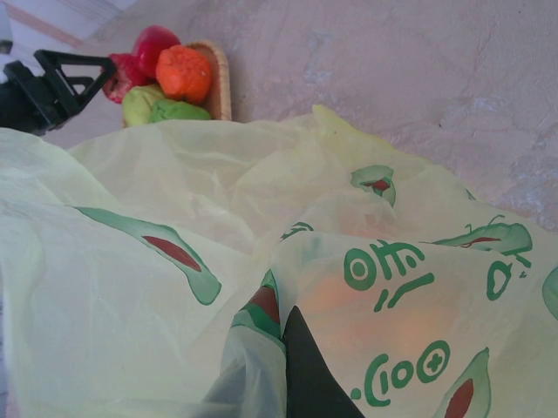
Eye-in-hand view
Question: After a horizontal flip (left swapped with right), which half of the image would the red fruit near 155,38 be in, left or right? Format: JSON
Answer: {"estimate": "right"}

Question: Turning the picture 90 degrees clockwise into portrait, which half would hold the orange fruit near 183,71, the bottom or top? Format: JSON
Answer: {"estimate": "top"}

